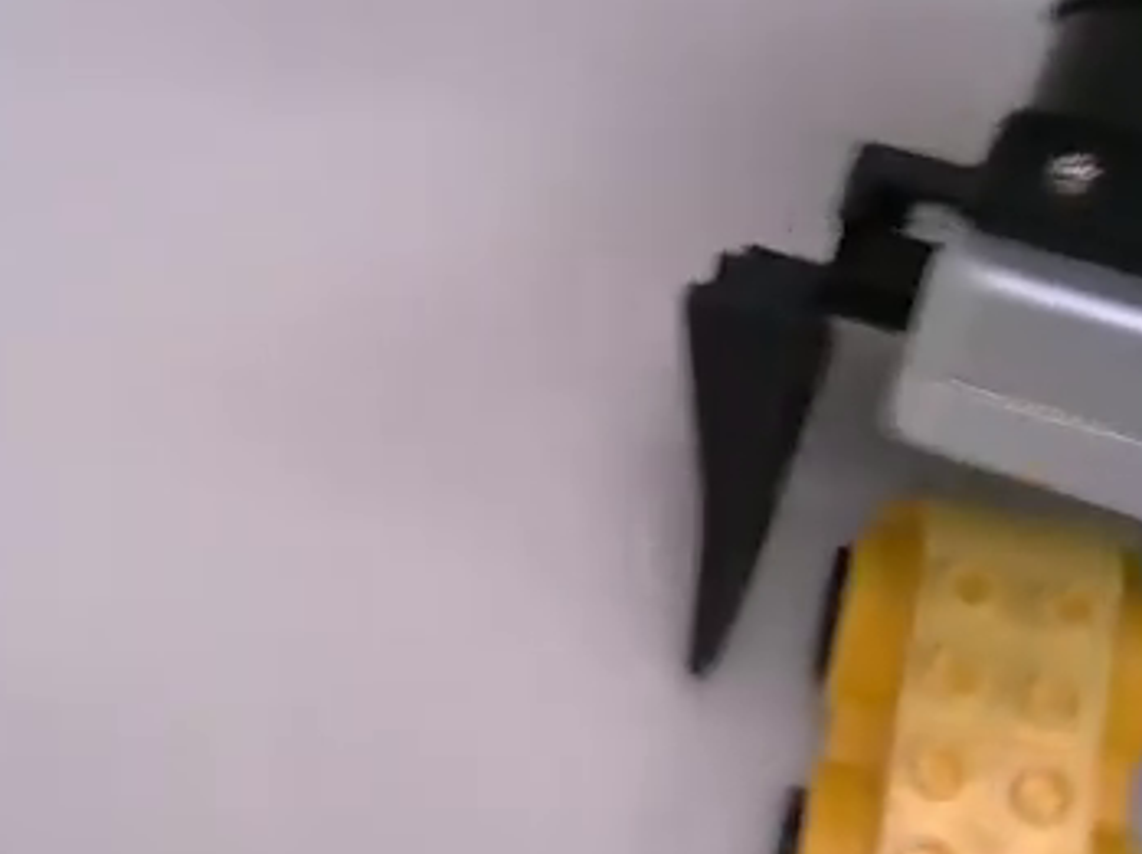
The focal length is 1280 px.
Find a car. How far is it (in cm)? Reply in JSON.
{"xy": [983, 770], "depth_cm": 20.7}
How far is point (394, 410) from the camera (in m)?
0.297
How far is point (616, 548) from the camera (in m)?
0.275
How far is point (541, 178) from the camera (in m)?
0.315
